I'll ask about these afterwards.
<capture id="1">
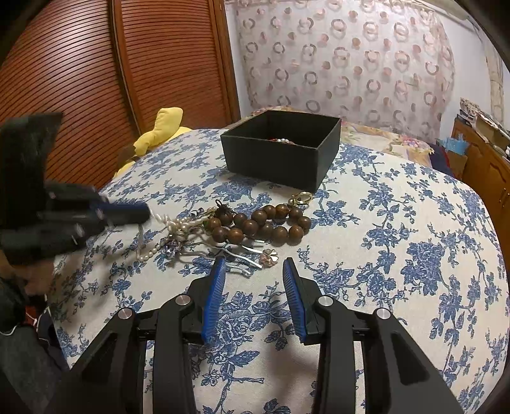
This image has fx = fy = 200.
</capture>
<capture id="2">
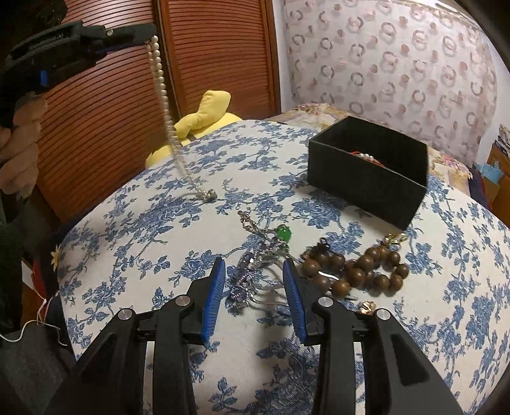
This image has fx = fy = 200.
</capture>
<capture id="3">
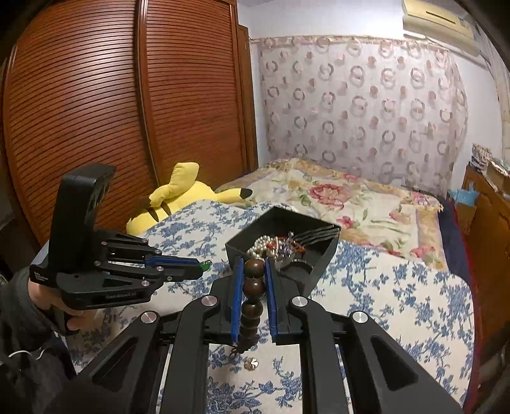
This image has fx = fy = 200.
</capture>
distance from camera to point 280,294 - 8.6 centimeters
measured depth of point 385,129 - 146.3 centimeters
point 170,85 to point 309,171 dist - 107.0 centimeters
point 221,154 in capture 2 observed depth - 30.2 centimeters
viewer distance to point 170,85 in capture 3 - 76.6 centimeters
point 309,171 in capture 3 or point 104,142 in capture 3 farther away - Point 309,171 in capture 3
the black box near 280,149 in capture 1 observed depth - 20.0 centimeters
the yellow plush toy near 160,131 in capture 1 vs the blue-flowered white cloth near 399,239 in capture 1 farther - The yellow plush toy
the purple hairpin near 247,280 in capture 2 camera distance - 14.9 centimeters
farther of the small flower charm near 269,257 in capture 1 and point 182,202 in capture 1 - Point 182,202 in capture 1
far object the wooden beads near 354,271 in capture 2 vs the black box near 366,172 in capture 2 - The black box
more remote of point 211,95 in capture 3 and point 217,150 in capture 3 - Point 217,150 in capture 3
